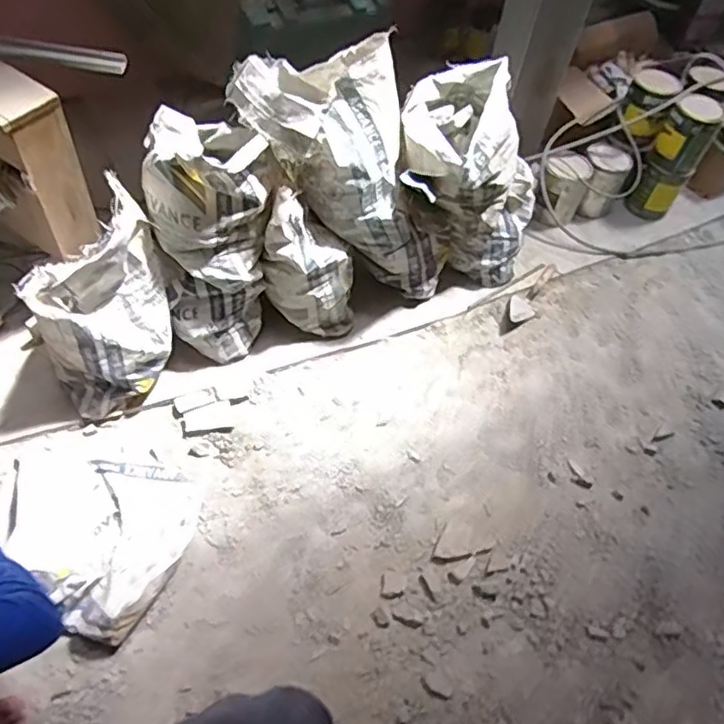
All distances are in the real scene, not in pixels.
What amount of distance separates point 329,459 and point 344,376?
0.913 feet

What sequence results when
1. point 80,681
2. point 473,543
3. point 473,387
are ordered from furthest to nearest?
1. point 473,387
2. point 473,543
3. point 80,681

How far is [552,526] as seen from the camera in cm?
159.1

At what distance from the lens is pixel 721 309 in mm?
2119

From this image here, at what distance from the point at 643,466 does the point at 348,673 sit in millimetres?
1000

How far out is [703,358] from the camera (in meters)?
1.994

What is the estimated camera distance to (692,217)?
2.396 meters

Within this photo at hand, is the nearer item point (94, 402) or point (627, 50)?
point (94, 402)

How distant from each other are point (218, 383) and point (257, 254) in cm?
40.2

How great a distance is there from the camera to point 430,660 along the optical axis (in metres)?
1.387

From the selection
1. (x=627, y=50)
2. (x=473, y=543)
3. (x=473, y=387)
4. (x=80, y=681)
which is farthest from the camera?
(x=627, y=50)

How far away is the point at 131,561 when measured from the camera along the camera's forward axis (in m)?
1.365

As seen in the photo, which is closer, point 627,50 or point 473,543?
point 473,543

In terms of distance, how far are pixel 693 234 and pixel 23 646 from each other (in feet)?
8.145

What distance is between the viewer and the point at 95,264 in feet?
4.447

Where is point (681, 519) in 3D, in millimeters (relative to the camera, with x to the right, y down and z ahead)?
(873, 431, 1640)

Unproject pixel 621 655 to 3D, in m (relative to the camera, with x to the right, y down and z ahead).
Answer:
(0.617, 0.696, 1.426)

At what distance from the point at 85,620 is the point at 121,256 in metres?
0.823

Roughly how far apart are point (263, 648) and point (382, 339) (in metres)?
0.960

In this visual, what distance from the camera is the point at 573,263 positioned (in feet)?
7.198

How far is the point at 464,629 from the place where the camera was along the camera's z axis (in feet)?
4.701

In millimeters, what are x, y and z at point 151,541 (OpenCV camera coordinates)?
(-501, 428, 1433)

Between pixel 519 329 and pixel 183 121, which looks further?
pixel 519 329
